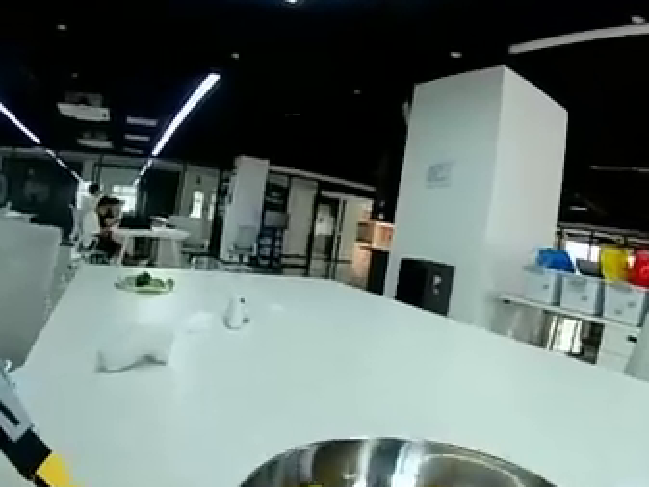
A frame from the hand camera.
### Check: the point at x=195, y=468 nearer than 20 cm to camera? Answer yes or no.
no

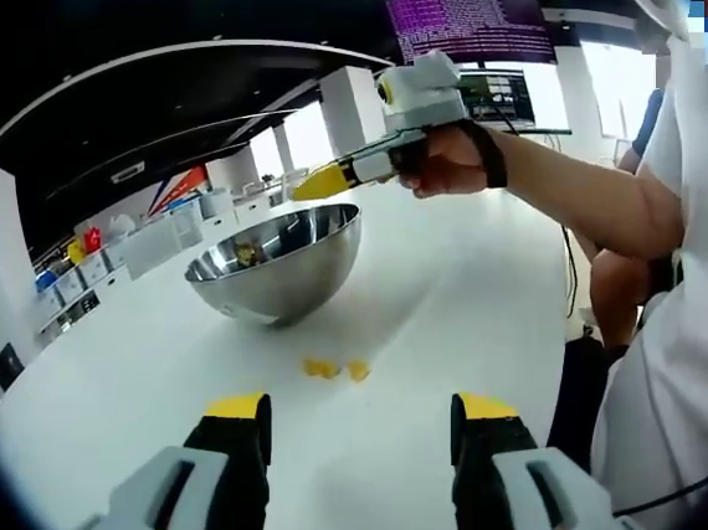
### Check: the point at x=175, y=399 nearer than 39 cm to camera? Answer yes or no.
yes

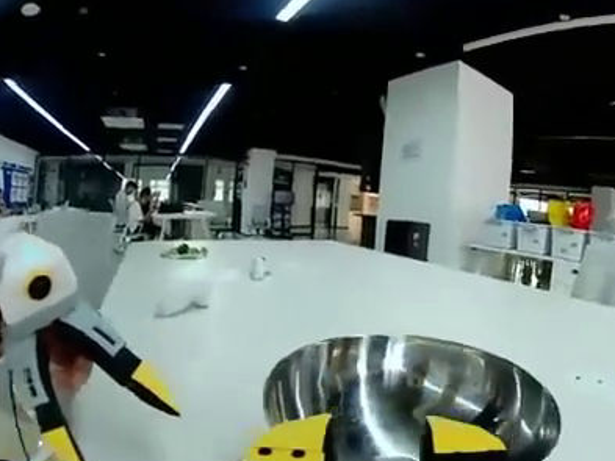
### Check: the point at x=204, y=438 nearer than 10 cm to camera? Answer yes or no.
no

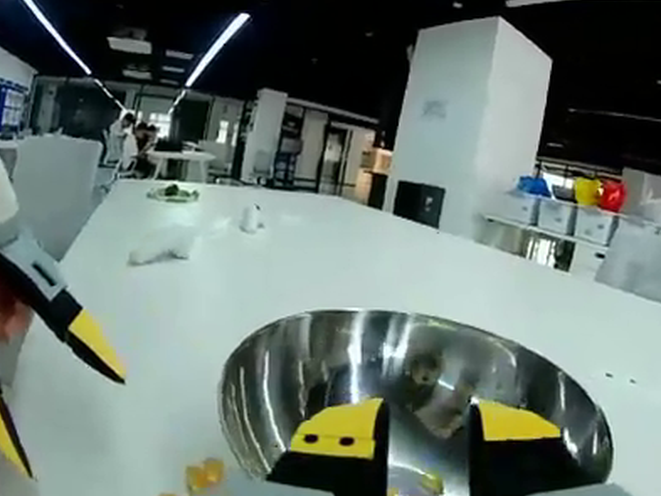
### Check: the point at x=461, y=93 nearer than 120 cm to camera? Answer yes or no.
no

